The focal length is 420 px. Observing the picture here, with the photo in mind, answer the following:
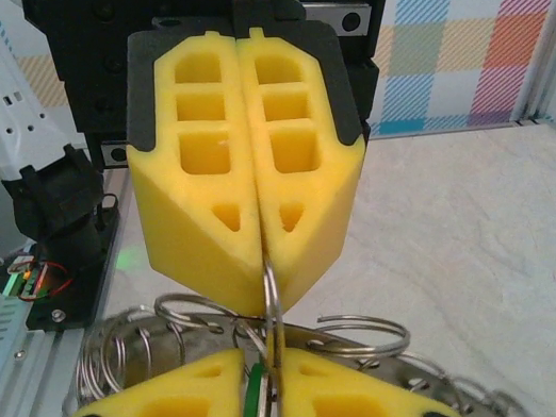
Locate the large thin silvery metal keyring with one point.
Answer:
(271, 281)

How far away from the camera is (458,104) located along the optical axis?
806 mm

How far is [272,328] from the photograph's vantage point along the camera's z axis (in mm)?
78

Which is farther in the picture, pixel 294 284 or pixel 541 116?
pixel 541 116

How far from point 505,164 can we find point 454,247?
22.4 centimetres

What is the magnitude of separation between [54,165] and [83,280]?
0.452 feet

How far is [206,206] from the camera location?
0.08 m

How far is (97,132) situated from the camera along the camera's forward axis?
13.4 centimetres

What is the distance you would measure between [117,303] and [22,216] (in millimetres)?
133

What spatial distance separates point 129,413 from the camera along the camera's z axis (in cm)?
6.3

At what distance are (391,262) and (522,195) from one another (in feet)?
0.78

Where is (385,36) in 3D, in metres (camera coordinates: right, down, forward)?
(0.177, -0.285, 0.704)

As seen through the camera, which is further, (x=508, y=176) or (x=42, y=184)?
(x=508, y=176)

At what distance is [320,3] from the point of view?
5.15 inches

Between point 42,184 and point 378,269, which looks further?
point 378,269

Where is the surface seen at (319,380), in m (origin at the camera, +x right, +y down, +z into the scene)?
(0.007, 0.031, 0.074)

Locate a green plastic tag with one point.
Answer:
(252,409)

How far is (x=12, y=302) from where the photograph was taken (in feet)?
1.48

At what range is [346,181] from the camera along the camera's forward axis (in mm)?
85
